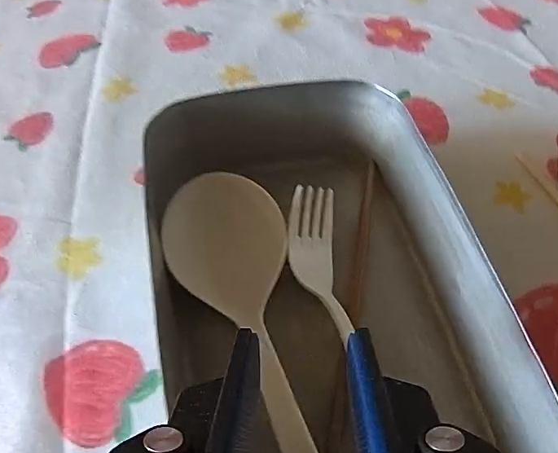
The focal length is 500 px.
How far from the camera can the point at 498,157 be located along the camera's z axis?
285 millimetres

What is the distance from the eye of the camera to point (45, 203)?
26.0cm

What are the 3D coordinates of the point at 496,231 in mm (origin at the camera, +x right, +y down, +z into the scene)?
(116, 3, 251)

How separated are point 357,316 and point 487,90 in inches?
8.21

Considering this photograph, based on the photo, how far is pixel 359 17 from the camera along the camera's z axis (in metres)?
0.385

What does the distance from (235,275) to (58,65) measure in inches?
9.69

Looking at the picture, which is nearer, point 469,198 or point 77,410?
point 77,410

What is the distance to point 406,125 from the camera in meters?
0.224

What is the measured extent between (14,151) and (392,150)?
0.230 meters

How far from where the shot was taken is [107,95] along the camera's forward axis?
0.317 metres

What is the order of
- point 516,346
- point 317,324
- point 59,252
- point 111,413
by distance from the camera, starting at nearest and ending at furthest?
point 516,346
point 111,413
point 317,324
point 59,252

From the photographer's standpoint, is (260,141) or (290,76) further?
(290,76)

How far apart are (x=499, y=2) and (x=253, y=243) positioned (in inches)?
14.99

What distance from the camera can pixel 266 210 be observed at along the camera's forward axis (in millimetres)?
224

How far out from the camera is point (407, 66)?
34.2 cm

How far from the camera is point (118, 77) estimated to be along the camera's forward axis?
0.330 metres

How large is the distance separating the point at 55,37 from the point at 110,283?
25.6 centimetres

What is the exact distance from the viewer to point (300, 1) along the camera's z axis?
15.78 inches

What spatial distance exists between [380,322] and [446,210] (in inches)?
2.30

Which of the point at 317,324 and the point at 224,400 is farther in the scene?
the point at 317,324

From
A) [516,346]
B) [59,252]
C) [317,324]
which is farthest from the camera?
[59,252]

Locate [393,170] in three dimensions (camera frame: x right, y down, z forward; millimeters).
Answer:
(58, -28, 249)

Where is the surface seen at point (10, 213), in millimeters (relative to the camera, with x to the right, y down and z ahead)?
(-153, -7, 255)
